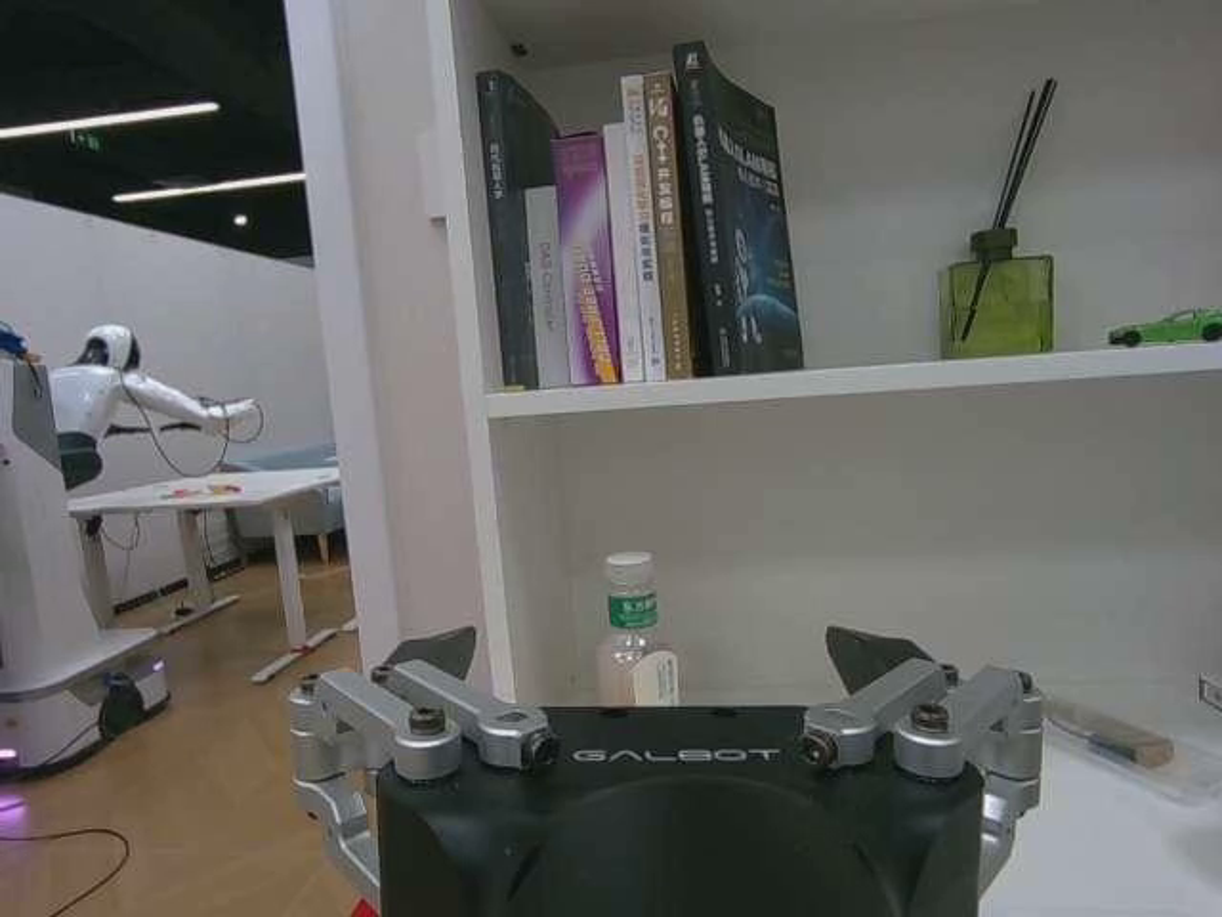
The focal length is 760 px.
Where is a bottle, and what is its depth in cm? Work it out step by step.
Pixel: (1012, 323)
Edge pixels: (942, 294), (1052, 290)
Apparent span = sqrt((1052 - 942)^2 + (294 - 290)^2) = 110 px
True span: about 9.6 cm
Depth = focal length * true span / apparent span = 760 * 9.6 / 110 = 66.3 cm
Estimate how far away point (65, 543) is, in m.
2.388
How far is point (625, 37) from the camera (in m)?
0.704
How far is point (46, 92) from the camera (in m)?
5.839
